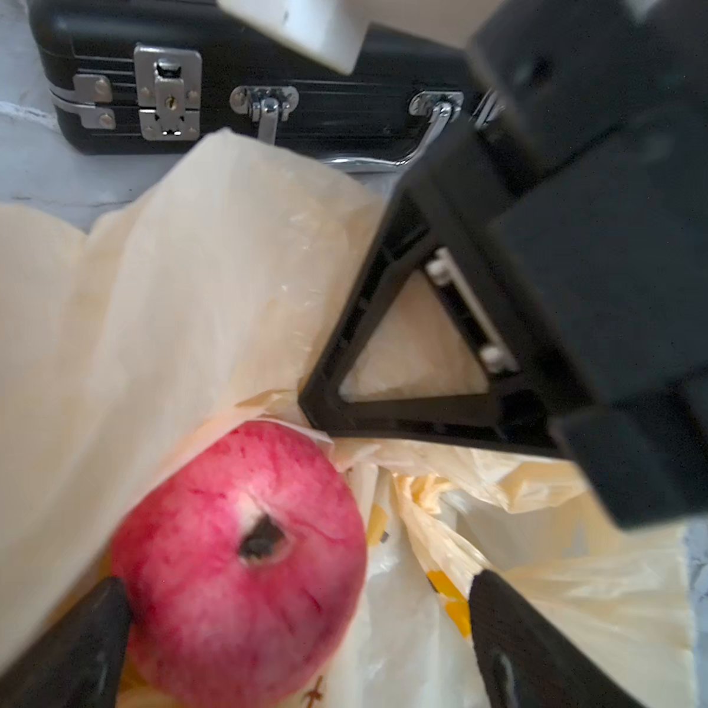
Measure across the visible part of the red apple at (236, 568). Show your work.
Physical size ~ 5.8 cm
Endpoints: (169, 477), (315, 675)
Size in pixels = sqrt((315 - 169)**2 + (675 - 477)**2) = 246 px
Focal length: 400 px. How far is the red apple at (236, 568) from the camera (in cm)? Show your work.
Distance from the camera = focal length * physical size / size in pixels = 400 * 5.8 / 246 = 9.4 cm
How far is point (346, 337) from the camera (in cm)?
10.3
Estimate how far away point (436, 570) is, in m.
0.153
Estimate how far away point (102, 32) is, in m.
0.152
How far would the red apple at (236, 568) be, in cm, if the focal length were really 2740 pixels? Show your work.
Distance from the camera = focal length * physical size / size in pixels = 2740 * 5.8 / 246 = 64.6 cm
